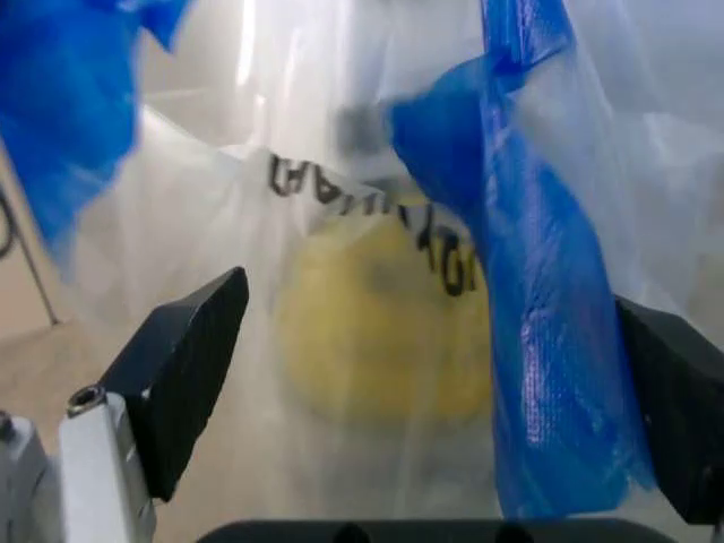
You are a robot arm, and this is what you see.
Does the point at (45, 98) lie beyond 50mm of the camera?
yes
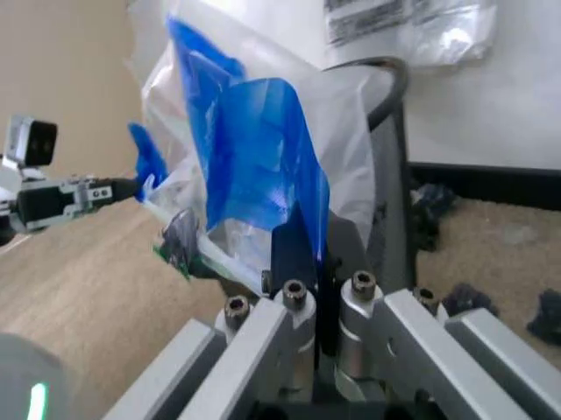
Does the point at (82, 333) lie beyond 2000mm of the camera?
no
